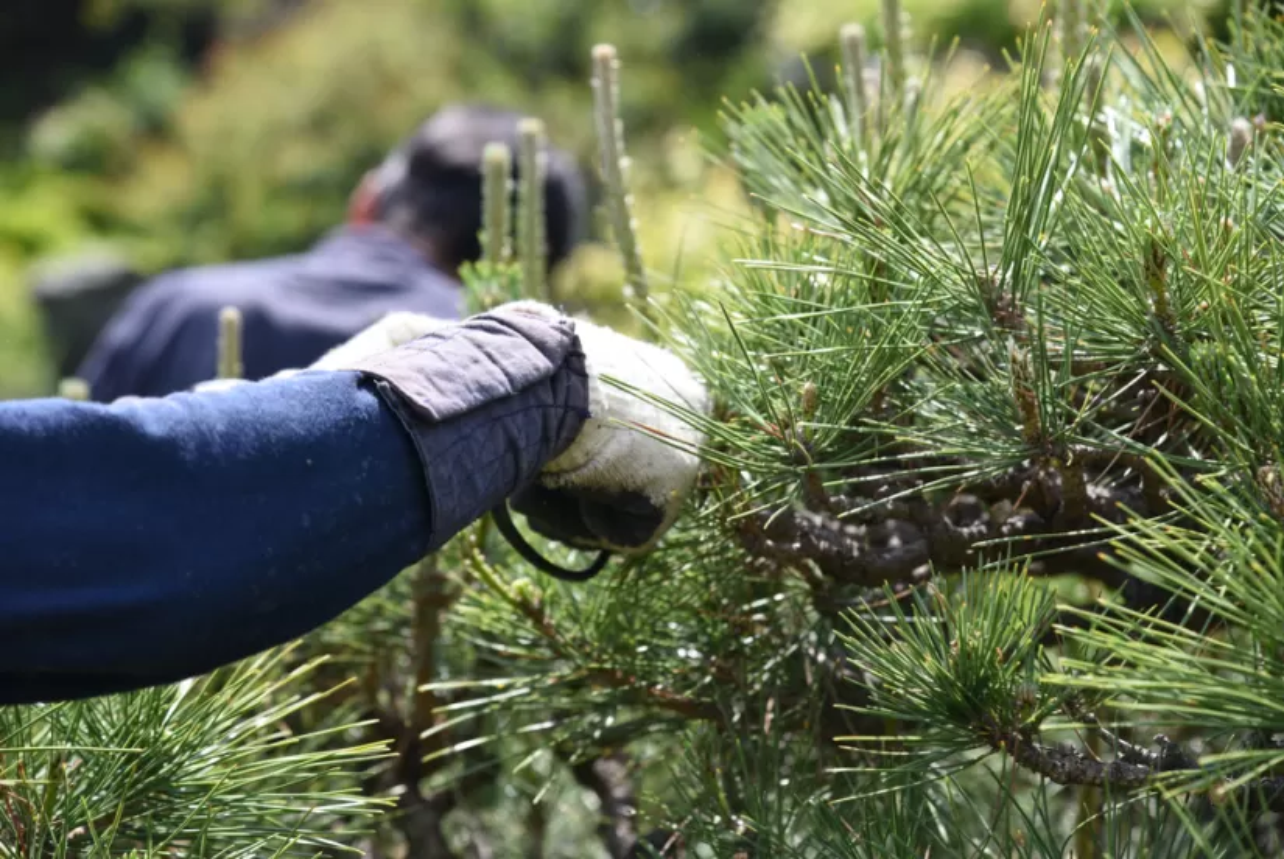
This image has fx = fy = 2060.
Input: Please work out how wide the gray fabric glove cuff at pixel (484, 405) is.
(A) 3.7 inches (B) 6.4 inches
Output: A
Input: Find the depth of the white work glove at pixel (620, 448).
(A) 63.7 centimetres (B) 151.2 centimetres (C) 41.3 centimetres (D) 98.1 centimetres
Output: D
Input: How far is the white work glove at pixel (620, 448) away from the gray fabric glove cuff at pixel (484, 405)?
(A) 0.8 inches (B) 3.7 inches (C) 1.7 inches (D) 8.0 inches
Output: B
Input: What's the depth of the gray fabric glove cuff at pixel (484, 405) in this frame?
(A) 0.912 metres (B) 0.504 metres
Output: A
